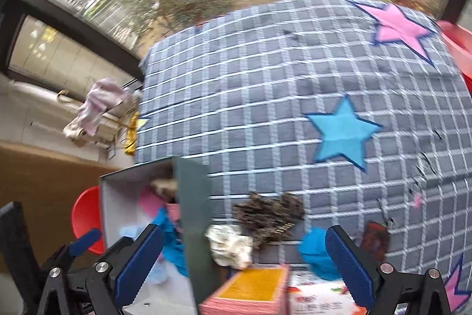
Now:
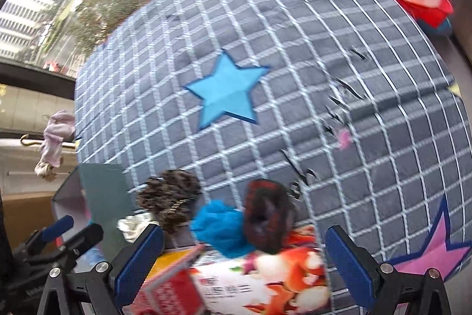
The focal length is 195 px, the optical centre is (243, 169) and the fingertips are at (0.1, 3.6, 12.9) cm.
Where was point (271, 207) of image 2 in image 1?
[377, 244]
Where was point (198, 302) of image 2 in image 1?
out of view
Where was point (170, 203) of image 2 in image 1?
[274, 223]
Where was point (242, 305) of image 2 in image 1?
out of view
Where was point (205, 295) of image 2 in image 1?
[295, 311]
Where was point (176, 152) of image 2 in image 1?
[285, 175]
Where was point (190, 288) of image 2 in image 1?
[286, 305]
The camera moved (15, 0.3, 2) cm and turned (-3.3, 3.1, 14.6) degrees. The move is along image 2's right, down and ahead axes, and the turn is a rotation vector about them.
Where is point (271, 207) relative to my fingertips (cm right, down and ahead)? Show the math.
In image 1: (377, 244)
Lens distortion: too large to triangulate
Depth ≈ 18.0 cm
Right of the camera = (x - centre x) * depth / focal length = (271 - 243) * 18.0 / 195 = 2.6 cm
Down from the camera = (y - centre y) * depth / focal length = (207 - 169) * 18.0 / 195 = 3.5 cm
Offset = (right, down, depth) - fingertips = (2.6, 3.5, 18.0) - (0.1, 3.6, 12.9) = (2.5, -0.1, 5.1) cm
Between the fingers? no
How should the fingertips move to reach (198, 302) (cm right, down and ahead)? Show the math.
In image 1: out of view, so can't triangulate
Depth ≈ 19.5 cm
Right of the camera ≈ -5.5 cm
Down from the camera ≈ 16.3 cm
Offset = (right, down, depth) - fingertips = (-5.5, 16.3, 19.5) - (0.1, 3.6, 12.9) = (-5.6, 12.7, 6.6) cm
Between the fingers? no
